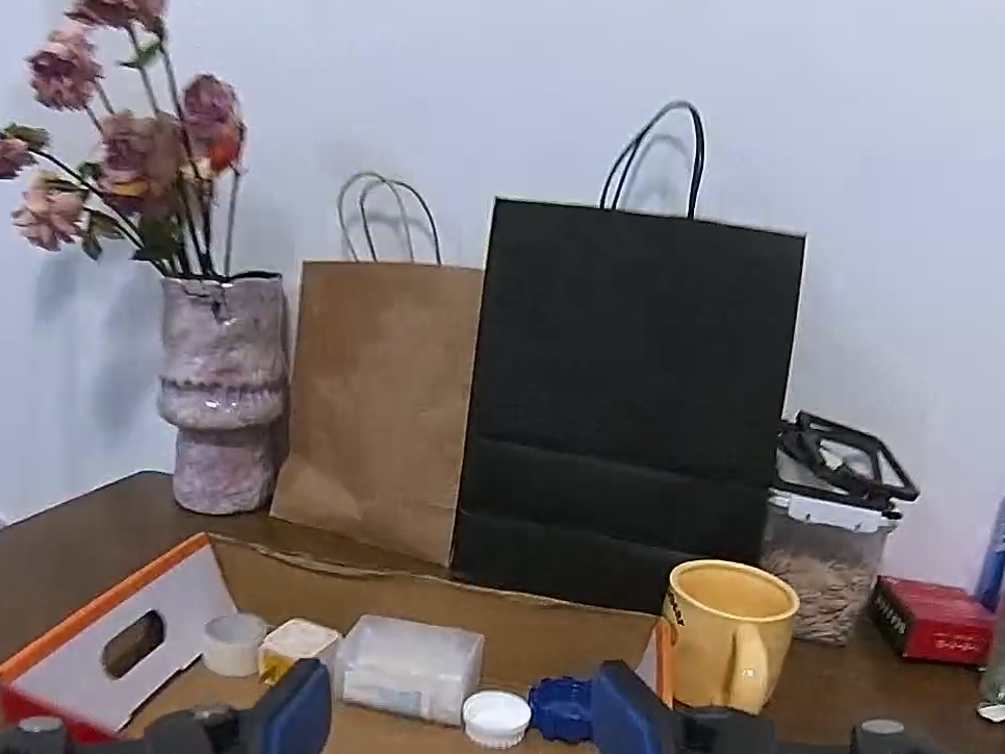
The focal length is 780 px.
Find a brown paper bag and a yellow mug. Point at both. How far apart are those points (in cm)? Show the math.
Brown paper bag: at (383, 355), depth ≈ 71.5 cm
Yellow mug: at (752, 627), depth ≈ 47.2 cm
Offset across the image ≈ 33.8 cm
Depth offset = 71.5 - 47.2 = 24.3 cm
Straight-line distance = √(offset across the image² + depth offset²) = √(33.8² + 24.3²) = 41.6 cm
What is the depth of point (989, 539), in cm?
62.3
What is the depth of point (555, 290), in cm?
60.2
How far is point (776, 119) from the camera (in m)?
0.59
